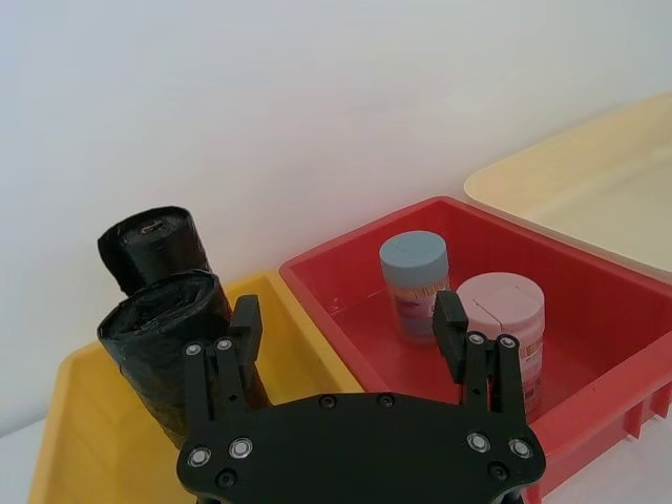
the spot at pixel (x=600, y=118) observed depth: 47.8 cm.
measured depth of the spot at pixel (x=389, y=488): 9.3 cm.
the spot at pixel (x=593, y=475) camera range: 21.9 cm.
the spot at pixel (x=332, y=302) camera range: 38.1 cm.
